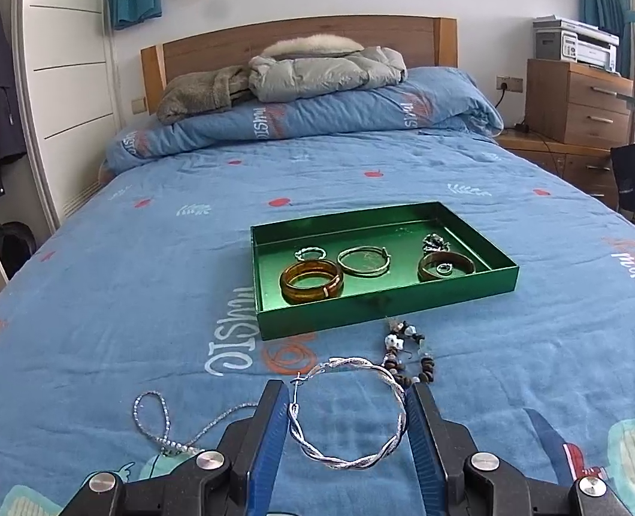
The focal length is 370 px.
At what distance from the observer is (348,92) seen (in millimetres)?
1289

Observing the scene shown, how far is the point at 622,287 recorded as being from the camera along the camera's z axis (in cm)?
37.8

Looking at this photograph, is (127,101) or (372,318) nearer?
(372,318)

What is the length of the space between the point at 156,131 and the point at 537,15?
2.029 metres

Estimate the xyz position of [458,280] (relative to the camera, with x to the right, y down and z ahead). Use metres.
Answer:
(0.151, 0.022, 0.376)

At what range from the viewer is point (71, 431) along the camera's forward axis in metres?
0.275

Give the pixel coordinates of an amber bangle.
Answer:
[310, 280]

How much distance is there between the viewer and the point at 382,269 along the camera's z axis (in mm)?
453

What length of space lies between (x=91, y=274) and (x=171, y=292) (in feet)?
0.714

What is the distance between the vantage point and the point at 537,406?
0.828ft

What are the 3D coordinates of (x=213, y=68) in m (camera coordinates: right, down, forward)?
(-0.523, -0.942, 1.602)

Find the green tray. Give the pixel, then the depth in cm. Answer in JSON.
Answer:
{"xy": [381, 305], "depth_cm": 37.1}

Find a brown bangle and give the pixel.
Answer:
[444,266]

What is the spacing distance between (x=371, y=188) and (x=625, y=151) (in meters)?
1.528

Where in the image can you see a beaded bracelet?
(408, 358)

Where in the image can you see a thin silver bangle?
[365,260]

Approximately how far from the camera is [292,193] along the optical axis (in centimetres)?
74.9

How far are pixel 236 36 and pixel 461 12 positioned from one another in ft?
3.737

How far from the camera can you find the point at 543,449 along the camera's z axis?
0.710ft

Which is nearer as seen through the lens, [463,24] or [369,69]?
[369,69]

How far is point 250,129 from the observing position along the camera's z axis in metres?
1.278

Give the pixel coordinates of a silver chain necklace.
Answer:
[159,418]

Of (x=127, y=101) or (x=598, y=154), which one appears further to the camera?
(x=127, y=101)
